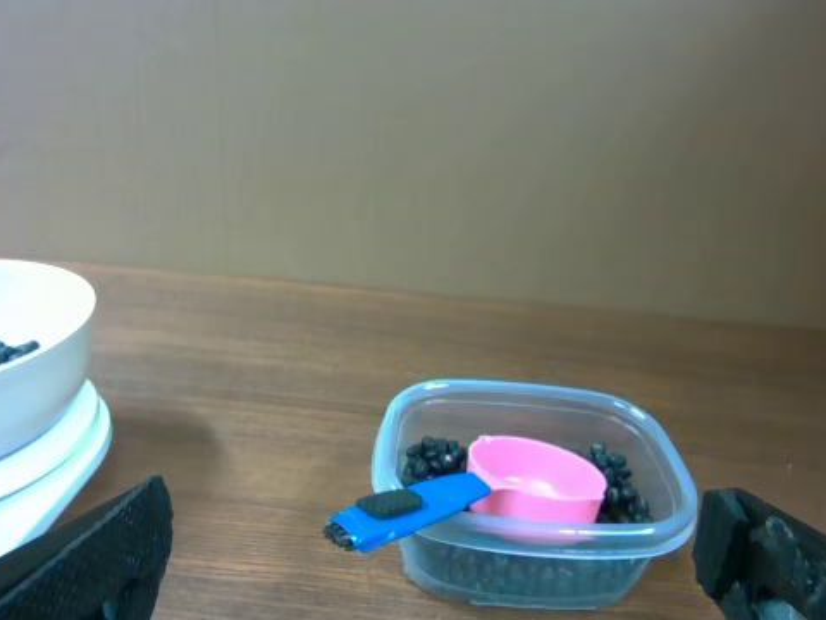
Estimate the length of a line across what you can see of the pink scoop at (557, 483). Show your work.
Real size ≈ 7.4 cm
Endpoints: (469, 471), (605, 490)
Size in the image = sqrt((605 - 469)^2 + (490 - 471)^2) = 137 px
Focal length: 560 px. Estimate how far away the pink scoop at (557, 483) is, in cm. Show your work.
Depth = focal length * real size / size in the image = 560 * 7.4 / 137 = 30.2 cm
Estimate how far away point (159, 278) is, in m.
0.603
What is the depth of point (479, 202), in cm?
59.7
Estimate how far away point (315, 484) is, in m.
0.353
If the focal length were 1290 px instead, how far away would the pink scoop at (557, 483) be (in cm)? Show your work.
Depth = focal length * real size / size in the image = 1290 * 7.4 / 137 = 69.7 cm
